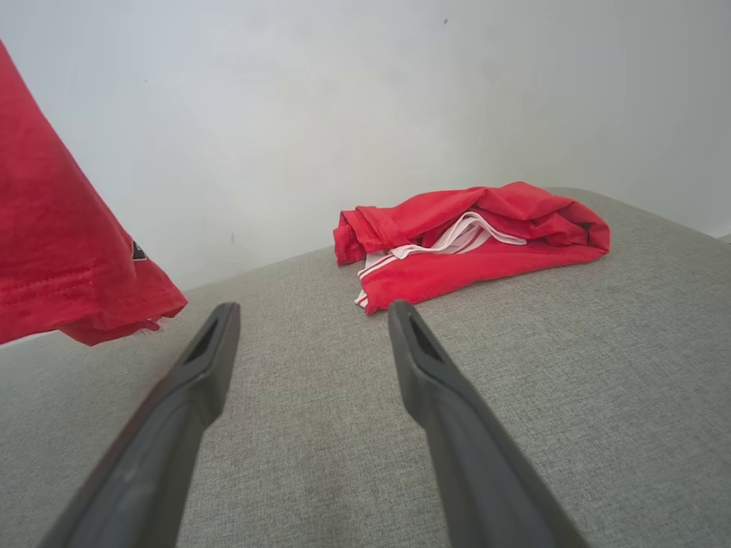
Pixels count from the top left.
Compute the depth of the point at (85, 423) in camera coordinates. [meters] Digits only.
0.234

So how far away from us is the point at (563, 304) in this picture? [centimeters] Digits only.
25.8

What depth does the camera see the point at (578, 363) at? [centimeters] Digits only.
21.4

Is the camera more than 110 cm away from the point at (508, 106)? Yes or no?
No.

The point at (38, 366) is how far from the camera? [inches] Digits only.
12.4

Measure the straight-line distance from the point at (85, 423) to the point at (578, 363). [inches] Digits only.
12.6

